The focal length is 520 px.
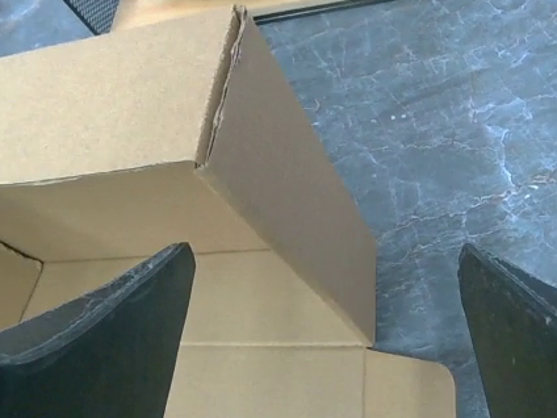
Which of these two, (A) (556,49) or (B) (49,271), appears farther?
(B) (49,271)

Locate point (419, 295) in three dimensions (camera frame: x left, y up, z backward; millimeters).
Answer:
(-80, -48, -286)

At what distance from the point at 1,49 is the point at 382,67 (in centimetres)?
40.6

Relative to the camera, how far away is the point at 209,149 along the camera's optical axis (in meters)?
0.142

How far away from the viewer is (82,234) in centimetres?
30.0

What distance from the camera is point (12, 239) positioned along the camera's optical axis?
32.3cm

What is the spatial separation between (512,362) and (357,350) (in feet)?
0.613

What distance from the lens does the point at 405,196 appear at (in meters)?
0.313

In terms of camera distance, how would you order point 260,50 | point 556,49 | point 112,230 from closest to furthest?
point 260,50 < point 112,230 < point 556,49

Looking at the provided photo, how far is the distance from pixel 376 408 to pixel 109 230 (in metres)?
0.171

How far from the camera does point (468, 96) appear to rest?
0.325 metres

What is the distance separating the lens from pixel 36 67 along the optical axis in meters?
0.187

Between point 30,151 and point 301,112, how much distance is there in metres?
0.097

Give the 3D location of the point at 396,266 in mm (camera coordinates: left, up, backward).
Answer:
(-69, -33, -298)

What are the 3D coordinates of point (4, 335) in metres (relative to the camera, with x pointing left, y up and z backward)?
(0.046, -0.021, -0.092)

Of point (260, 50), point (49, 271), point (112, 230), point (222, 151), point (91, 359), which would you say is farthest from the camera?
point (49, 271)

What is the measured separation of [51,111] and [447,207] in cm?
21.8

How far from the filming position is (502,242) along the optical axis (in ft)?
0.918

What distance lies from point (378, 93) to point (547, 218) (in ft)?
0.460

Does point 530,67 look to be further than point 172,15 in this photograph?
No

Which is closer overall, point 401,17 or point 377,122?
point 377,122

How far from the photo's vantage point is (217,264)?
1.101 feet

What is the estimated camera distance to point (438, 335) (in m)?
0.274
